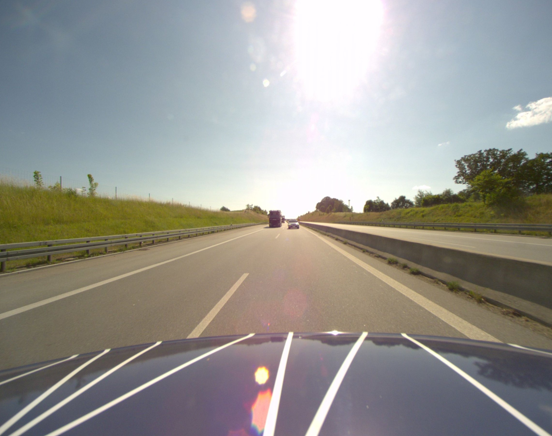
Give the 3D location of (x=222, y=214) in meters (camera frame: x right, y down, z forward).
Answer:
(-11.85, -0.75, 51.25)

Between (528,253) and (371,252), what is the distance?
787 cm

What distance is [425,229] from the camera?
89.2 ft

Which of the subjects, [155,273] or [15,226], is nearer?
[155,273]

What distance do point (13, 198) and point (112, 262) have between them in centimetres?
827

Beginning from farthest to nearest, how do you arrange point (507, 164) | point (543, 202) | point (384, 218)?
point (507, 164), point (384, 218), point (543, 202)

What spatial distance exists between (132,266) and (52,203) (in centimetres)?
1055

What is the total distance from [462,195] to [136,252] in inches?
3758

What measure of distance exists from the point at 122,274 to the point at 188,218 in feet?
79.2

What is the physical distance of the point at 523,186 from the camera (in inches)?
2320

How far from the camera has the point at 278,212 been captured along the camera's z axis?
47.4m

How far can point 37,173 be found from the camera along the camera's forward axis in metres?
19.0

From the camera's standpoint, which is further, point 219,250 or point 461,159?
point 461,159

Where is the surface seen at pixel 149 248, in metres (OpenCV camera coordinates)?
(-8.12, 1.99, 14.83)

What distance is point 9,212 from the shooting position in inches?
470

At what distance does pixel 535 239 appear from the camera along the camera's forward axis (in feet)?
46.0

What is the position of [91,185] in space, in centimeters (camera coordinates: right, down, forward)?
(-1854, -326, 2373)

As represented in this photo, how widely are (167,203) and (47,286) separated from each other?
25869 millimetres

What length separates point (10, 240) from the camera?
1060 centimetres

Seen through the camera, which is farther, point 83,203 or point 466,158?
point 466,158

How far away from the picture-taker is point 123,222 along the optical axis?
18112 millimetres

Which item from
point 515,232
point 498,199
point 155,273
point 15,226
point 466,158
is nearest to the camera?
point 155,273

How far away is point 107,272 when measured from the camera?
27.1 feet
